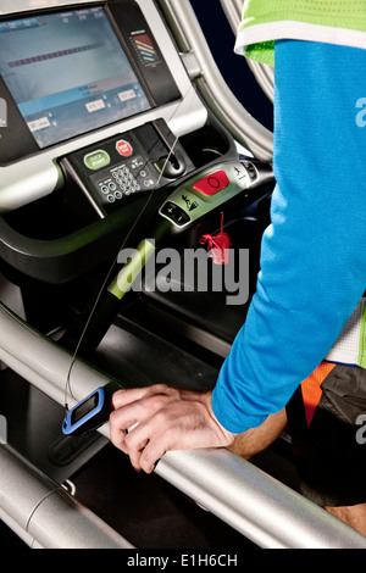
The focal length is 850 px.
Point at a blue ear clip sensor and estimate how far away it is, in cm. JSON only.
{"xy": [88, 413], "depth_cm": 86.2}
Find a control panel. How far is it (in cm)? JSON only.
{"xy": [125, 165], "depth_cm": 122.4}
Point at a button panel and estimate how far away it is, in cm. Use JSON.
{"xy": [123, 179], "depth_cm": 121.3}
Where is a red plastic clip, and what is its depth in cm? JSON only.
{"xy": [217, 245], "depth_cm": 124.9}
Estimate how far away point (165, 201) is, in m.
1.181
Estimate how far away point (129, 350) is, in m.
1.321
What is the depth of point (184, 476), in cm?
82.8
